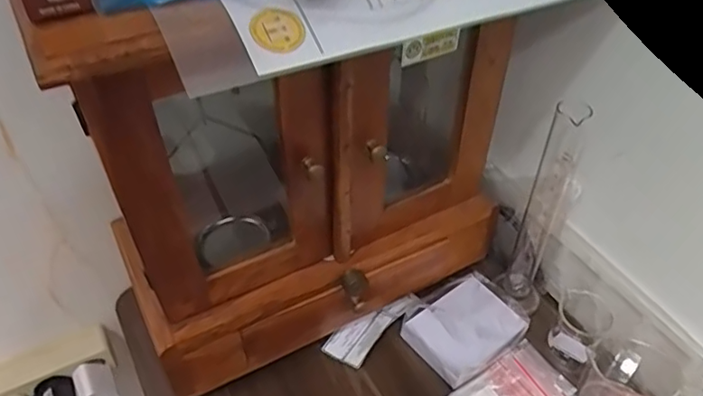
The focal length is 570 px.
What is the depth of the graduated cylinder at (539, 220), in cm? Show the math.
Edge pixels: (572, 100), (515, 299)
Actual size ≈ 21.6 cm
Apparent size = √((572 − 515)² + (299 − 100)²) = 207 px
Depth = focal length × actual size ÷ apparent size = 570 × 21.6 ÷ 207 = 59.5 cm
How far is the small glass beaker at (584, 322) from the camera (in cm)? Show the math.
Edge pixels: (595, 293), (562, 360)
Actual size ≈ 7.8 cm
Apparent size = √((595 − 562)² + (360 − 293)²) = 75 px
Depth = focal length × actual size ÷ apparent size = 570 × 7.8 ÷ 75 = 59.3 cm
